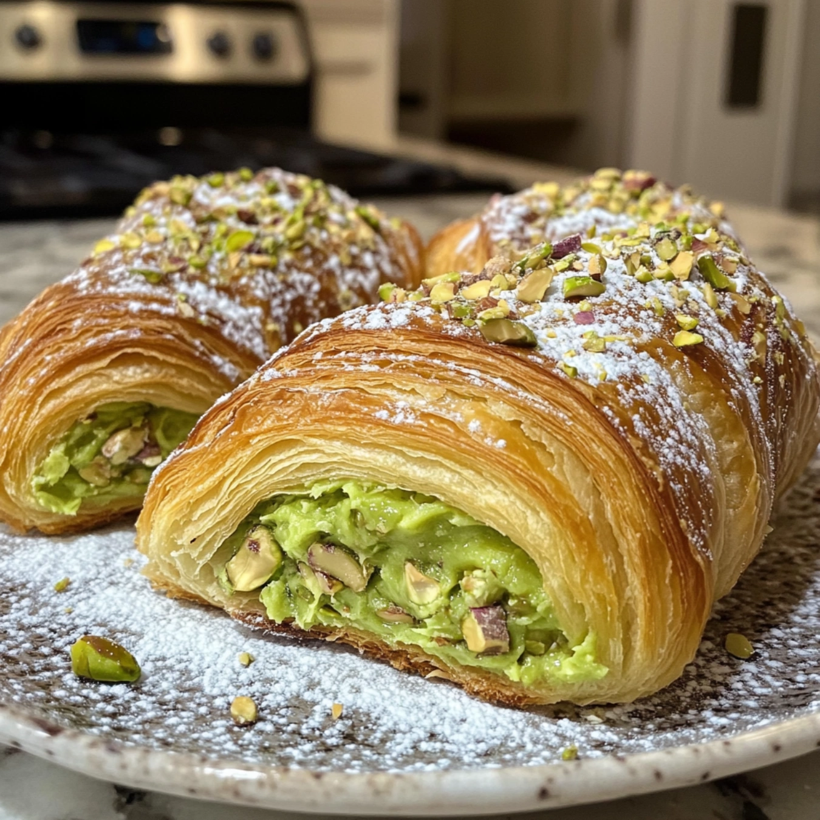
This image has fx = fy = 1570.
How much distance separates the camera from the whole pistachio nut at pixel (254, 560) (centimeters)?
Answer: Looks like 31.0cm.
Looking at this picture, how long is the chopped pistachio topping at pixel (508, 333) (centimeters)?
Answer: About 1.1cm.
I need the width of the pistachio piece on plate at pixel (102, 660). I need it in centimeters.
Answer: Just about 0.7cm.
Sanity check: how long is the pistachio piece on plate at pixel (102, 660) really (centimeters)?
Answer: 1.3cm, roughly.
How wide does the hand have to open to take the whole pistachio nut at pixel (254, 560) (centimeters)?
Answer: Somewhere near 0.9cm.
